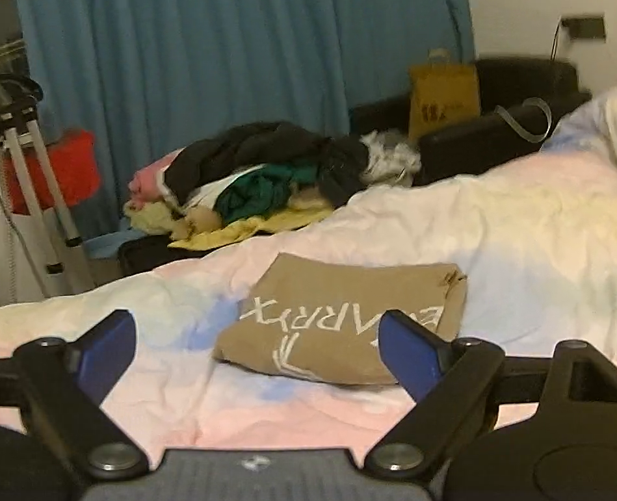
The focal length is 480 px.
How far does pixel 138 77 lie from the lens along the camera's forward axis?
1526 millimetres

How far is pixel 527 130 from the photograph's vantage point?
1261 millimetres

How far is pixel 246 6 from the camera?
5.170ft

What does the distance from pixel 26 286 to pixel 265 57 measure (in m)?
1.281

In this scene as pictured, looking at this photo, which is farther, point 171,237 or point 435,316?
point 171,237

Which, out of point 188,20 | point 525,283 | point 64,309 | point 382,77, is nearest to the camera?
point 525,283

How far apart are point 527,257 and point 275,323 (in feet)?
1.099

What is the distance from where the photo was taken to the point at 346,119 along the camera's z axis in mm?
1788

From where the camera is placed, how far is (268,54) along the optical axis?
165.7 centimetres

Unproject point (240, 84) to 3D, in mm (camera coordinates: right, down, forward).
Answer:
(-238, -597, 1655)

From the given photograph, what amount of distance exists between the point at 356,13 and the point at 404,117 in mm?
450

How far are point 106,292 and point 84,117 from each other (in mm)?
1040

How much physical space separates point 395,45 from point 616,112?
45.99 inches

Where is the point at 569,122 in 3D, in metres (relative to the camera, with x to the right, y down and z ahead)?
(0.635, -0.289, 1.014)

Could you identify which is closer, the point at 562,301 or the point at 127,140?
the point at 562,301

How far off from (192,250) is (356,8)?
1150 mm

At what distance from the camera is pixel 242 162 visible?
1333 mm

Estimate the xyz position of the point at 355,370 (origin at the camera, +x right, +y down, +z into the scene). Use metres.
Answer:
(0.046, 0.115, 0.455)

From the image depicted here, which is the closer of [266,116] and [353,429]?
[353,429]

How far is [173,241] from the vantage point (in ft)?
4.420

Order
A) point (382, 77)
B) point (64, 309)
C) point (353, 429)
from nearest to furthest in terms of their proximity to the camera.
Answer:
point (353, 429) → point (64, 309) → point (382, 77)

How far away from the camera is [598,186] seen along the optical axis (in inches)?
29.02

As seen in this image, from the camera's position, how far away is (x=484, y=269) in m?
0.589
